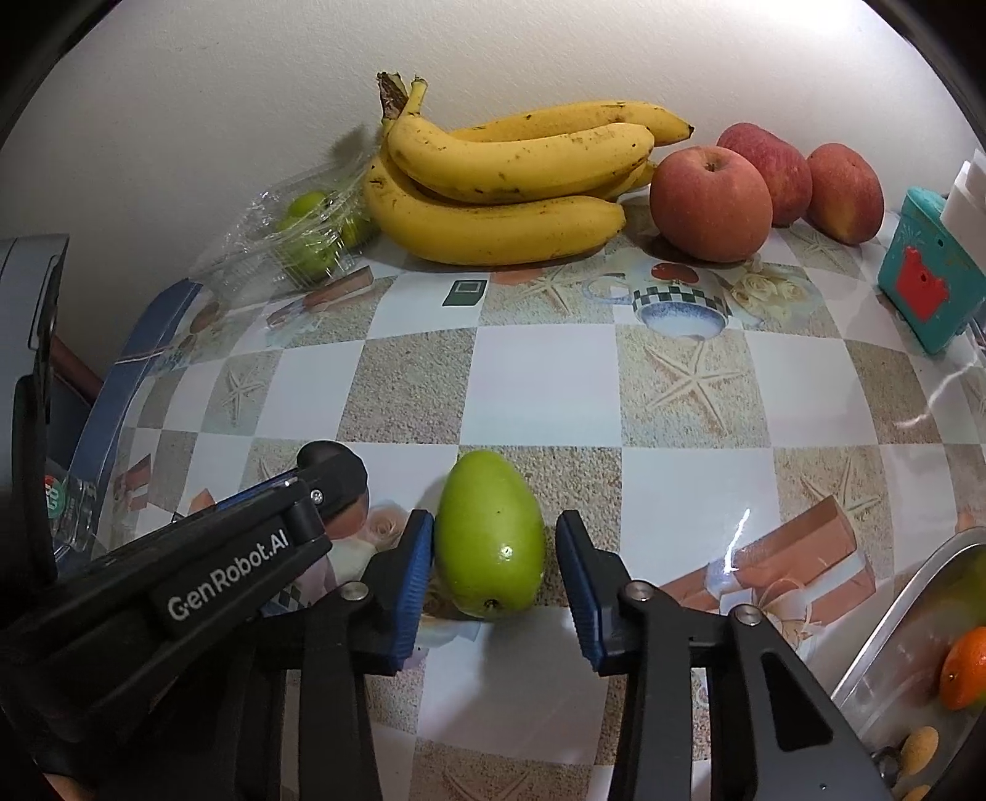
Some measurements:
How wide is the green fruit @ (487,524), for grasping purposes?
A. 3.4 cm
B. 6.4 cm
A

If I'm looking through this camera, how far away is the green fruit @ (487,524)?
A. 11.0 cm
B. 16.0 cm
A

